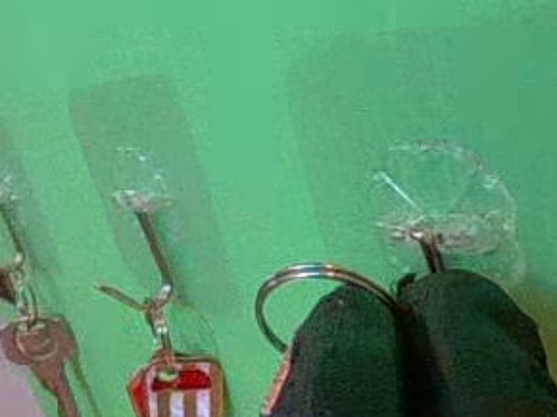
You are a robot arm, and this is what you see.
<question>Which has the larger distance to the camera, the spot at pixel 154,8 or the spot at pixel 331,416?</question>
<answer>The spot at pixel 154,8.</answer>
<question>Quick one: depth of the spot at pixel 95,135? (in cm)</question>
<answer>19.2 cm.</answer>
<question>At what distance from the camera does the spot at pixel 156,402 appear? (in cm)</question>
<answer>19.3 cm.</answer>
